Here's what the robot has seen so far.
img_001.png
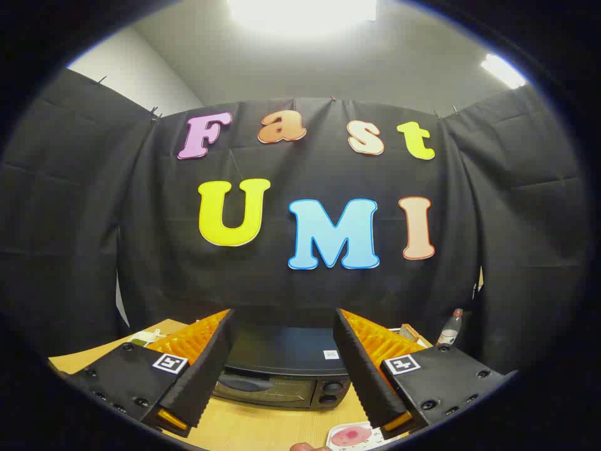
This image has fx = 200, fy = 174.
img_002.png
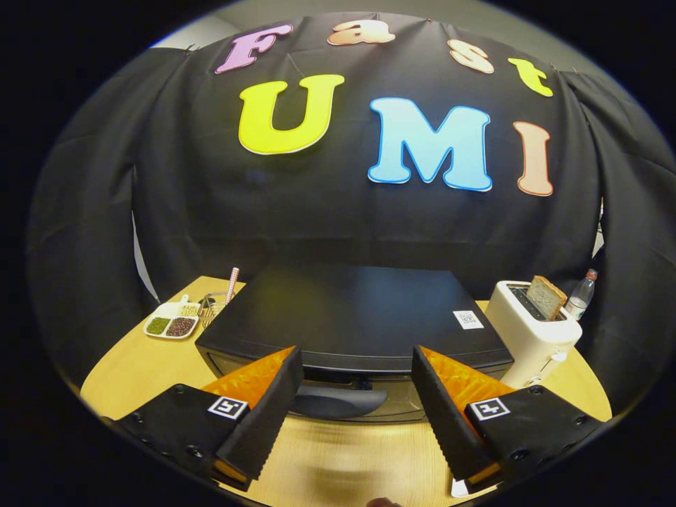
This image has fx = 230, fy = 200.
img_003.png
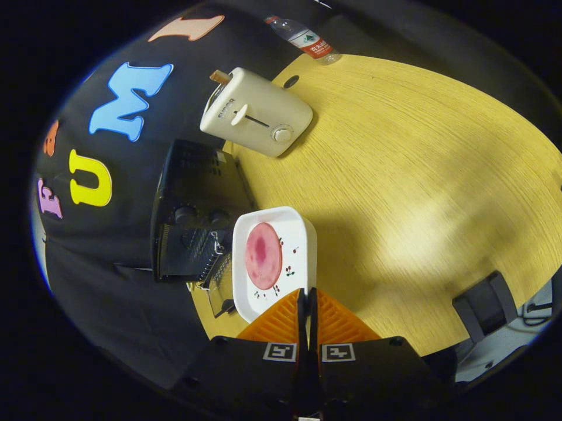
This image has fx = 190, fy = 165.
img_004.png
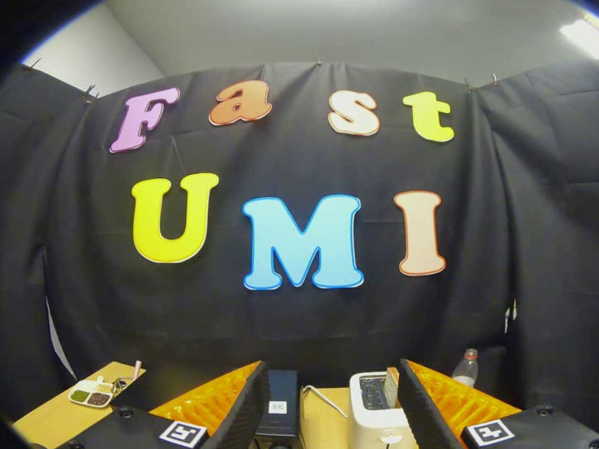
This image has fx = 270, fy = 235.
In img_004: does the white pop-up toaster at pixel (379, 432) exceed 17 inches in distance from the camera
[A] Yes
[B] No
B
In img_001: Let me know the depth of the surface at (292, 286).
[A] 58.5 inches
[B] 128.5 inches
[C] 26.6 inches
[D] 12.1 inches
C
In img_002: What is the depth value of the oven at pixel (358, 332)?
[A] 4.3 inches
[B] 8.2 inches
B
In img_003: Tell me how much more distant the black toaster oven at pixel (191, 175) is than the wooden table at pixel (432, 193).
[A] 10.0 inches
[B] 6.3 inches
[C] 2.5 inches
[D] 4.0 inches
B
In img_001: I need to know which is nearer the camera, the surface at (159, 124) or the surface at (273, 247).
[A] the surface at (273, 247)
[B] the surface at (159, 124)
A
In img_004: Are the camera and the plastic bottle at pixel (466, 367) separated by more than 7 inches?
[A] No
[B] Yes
B
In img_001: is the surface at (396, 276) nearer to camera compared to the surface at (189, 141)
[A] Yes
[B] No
A
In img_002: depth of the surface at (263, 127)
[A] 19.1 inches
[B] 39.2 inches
A
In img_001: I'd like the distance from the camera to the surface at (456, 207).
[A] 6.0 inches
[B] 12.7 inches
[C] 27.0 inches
C
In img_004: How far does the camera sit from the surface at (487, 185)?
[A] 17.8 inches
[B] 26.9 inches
B
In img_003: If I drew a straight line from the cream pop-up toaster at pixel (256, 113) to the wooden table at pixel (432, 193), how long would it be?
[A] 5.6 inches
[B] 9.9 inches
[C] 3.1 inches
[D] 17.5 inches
B
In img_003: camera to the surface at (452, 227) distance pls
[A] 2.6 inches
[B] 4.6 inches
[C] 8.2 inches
B
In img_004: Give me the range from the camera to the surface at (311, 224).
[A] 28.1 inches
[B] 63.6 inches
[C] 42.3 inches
A
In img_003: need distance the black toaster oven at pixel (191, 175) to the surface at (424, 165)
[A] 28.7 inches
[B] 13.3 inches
B
